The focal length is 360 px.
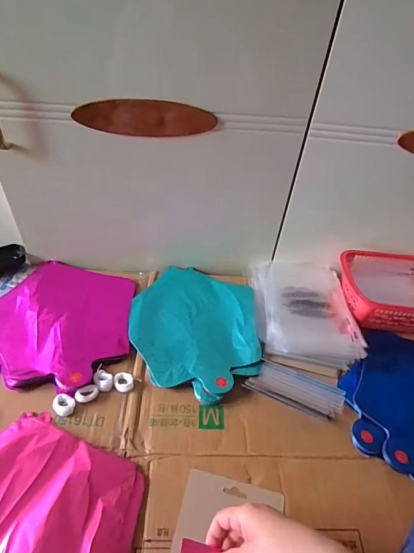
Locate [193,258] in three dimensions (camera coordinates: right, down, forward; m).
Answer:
(-0.027, -0.037, 0.716)

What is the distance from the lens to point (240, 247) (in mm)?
728

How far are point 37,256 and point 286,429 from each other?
1.715 ft

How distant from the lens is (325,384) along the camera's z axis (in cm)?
52.4

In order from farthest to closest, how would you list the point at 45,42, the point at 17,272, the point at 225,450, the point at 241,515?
the point at 17,272, the point at 45,42, the point at 225,450, the point at 241,515

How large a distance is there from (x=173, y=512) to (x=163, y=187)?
535 millimetres

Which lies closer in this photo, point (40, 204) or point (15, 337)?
point (15, 337)

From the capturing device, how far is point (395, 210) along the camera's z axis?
2.105 ft

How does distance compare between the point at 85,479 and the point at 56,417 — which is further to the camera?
the point at 56,417

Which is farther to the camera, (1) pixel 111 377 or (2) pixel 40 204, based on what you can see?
(2) pixel 40 204

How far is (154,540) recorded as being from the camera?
38.3cm

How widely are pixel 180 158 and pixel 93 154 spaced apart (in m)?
0.175

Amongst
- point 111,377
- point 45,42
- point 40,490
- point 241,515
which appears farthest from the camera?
point 45,42

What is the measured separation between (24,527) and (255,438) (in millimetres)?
276

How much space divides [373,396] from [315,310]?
6.14 inches

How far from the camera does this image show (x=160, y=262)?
69.8 cm

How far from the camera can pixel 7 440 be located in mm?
434

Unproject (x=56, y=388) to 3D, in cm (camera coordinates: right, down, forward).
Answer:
(-20.8, 15.5, 49.2)

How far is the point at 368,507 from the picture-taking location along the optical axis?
1.381 feet

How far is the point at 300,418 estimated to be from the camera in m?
0.490

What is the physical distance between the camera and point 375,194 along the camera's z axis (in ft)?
2.104

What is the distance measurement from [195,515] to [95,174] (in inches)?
21.09

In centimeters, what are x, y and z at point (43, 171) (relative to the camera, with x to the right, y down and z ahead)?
(-26.1, -16.8, 57.3)
